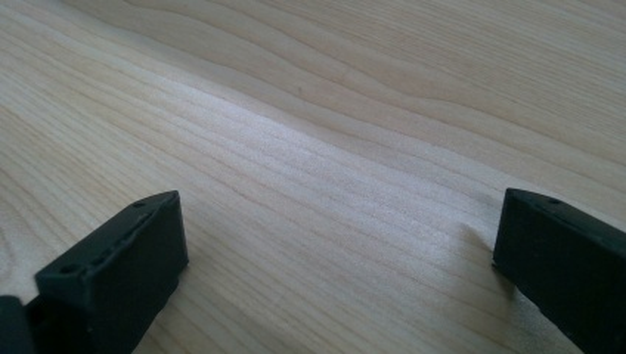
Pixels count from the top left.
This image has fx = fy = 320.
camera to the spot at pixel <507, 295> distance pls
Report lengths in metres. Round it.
0.09 metres
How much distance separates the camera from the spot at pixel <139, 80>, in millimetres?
129 millimetres
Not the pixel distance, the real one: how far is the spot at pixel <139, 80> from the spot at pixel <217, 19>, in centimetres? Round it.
5 centimetres
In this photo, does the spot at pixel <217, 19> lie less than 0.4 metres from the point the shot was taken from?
yes
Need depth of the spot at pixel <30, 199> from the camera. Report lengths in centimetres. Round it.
10 centimetres
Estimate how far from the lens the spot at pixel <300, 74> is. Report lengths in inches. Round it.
5 inches
